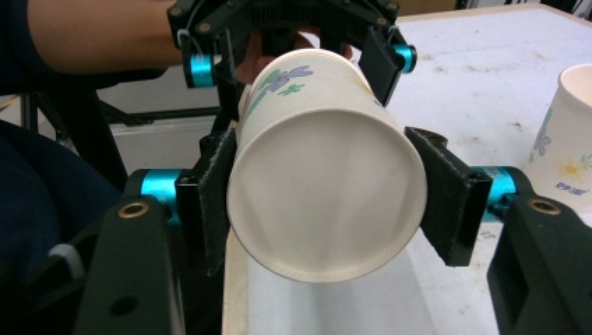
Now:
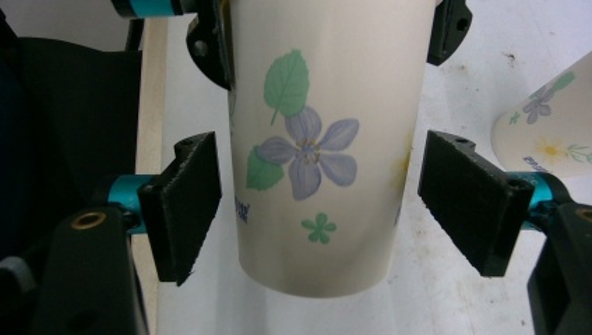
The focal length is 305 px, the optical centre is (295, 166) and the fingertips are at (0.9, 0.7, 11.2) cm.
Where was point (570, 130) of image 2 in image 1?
[573, 146]
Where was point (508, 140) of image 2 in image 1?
[537, 175]
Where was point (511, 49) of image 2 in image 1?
[515, 120]
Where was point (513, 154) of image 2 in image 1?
[546, 186]
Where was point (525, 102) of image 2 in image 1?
[534, 144]
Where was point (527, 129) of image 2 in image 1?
[543, 160]
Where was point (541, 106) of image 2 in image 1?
[543, 139]
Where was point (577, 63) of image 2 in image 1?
[552, 101]
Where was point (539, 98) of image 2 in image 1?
[539, 135]
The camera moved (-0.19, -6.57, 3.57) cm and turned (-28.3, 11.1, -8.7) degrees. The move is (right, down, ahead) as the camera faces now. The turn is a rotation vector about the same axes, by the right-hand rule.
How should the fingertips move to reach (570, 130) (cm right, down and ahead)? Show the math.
Same point in image 1: (573, 146)
Lens distortion: small
Corrected for the turn = (573, 146) rotated by (28.3, -11.1, 8.7) degrees = (516, 33)
Shift in y = 33 - 130 = -97 px
Pixels from centre = 33 - 166 = -133 px
Depth = (focal length * move down - pixels from centre * move ahead) / shift = (305 * (-6.57) - (-133) * 3.57) / (-97) = (-2003.85 - (-474.81)) / (-97) = -1529.04 / (-97) = 15.8 cm
Right of the camera ~ 14.4 cm
Down from the camera ~ -1.9 cm
Offset = (right, down, depth) - fingertips = (14.4, -1.9, 15.8) - (0.9, 0.7, 11.2) = (13.5, -2.6, 4.6) cm
Between the fingers? no
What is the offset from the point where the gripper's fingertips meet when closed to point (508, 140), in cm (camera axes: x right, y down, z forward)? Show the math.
Same point in image 1: (537, 175)
Lens distortion: small
Corrected for the turn = (537, 175) rotated by (28.3, -11.1, 8.7) degrees = (474, 56)
Shift in y = 56 - 140 = -84 px
Pixels from centre = 56 - 166 = -110 px
Depth = (focal length * move down - pixels from centre * move ahead) / shift = (305 * (-6.57) - (-110) * 3.57) / (-84) = (-2003.85 - (-392.7)) / (-84) = -1611.15 / (-84) = 19.2 cm
Right of the camera ~ 13.6 cm
Down from the camera ~ -1.7 cm
Offset = (right, down, depth) - fingertips = (13.6, -1.7, 19.2) - (0.9, 0.7, 11.2) = (12.7, -2.4, 8.0) cm
Between the fingers? no
